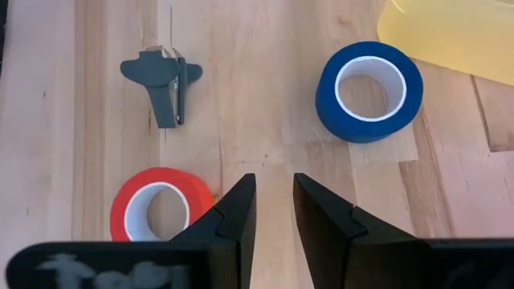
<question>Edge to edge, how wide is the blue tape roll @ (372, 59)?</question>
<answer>The blue tape roll @ (372, 59): about 5.9 cm.</answer>
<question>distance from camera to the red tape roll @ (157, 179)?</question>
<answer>The depth is 16.4 cm.</answer>
